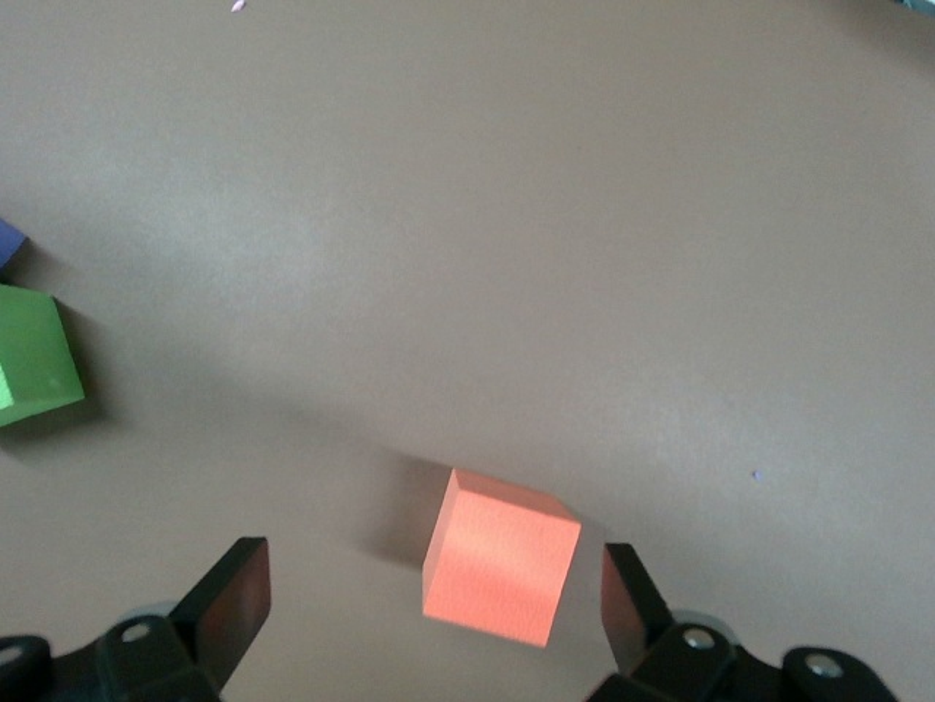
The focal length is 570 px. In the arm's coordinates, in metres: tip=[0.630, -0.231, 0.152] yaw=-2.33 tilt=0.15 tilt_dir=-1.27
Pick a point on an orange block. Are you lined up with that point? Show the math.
Orange block: at (497, 562)
Going straight down, the gripper lands at: (434, 480)
Error right in the image: about 0.028 m
Error up in the image: about -0.028 m
Image right, in the arm's axes = (cos(yaw), sin(yaw)) = (cos(-2.33), sin(-2.33)) = (-0.688, -0.725)
Image up, in the arm's axes = (-sin(yaw), cos(yaw)) = (0.725, -0.688)
Move = error right * image right + error up * image up = 0.028 * (-0.688, -0.725) + (-0.028) * (0.725, -0.688) = (-0.040, -0.001) m
New position = tip + move = (0.630, -0.231) + (-0.040, -0.001) = (0.590, -0.232) m
Length of the move = sqrt((-0.040)^2 + (-0.001)^2) = 0.040 m
Lined up (within 0.02 m)? 0.040 >= 0.02, so no
